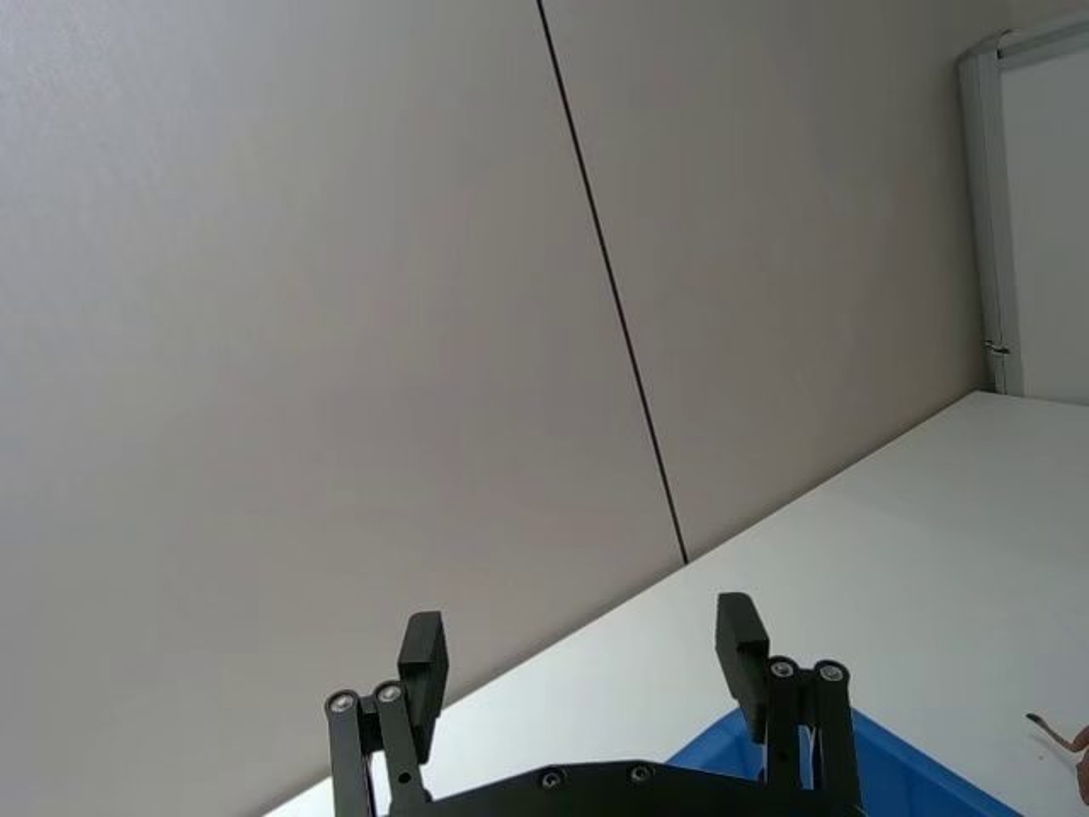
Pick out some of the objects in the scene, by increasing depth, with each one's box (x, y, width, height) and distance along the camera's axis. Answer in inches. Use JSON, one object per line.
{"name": "blue plastic bin", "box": [669, 710, 349, 107], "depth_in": 11.9}
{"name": "whiteboard", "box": [1001, 49, 88, 354], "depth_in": 23.0}

